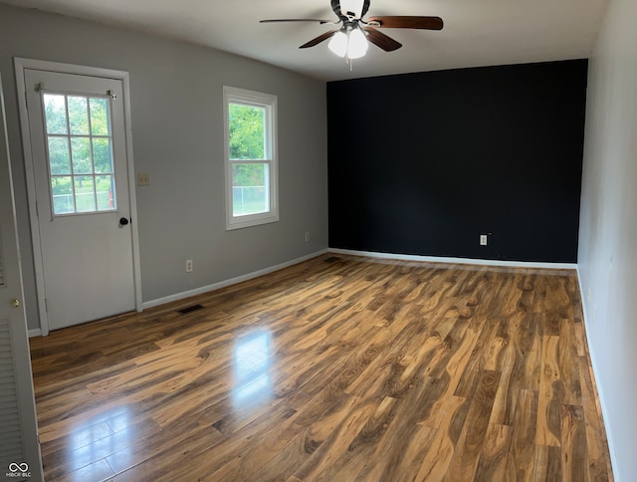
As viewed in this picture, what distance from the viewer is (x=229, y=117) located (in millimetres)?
4988

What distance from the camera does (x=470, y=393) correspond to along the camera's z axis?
105 inches

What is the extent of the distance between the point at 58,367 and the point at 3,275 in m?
1.66

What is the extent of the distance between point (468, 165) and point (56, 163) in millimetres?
4524

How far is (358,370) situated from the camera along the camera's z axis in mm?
3002

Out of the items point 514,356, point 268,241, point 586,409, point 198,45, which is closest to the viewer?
point 586,409

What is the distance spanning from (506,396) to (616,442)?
711 millimetres

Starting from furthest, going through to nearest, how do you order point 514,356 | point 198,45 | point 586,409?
point 198,45 → point 514,356 → point 586,409

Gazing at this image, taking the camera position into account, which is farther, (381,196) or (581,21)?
(381,196)

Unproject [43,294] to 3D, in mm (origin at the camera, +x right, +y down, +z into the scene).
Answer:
(-2105, 407, 3568)

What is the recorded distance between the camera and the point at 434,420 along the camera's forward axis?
2414mm

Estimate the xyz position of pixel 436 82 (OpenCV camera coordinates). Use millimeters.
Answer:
(1480, -1991, 5852)

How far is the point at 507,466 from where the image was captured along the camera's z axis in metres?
2.03

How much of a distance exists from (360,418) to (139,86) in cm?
328

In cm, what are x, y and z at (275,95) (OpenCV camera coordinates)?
(-51, -172, 550)

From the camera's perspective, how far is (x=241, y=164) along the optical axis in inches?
205

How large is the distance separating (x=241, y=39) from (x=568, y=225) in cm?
420

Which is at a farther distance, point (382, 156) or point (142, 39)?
point (382, 156)

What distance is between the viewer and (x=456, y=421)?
2.40m

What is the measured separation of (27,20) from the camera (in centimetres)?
332

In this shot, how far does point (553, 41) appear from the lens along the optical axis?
4387 millimetres

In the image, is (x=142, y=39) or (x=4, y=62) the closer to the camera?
(x=4, y=62)

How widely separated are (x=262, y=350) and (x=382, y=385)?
3.17 feet
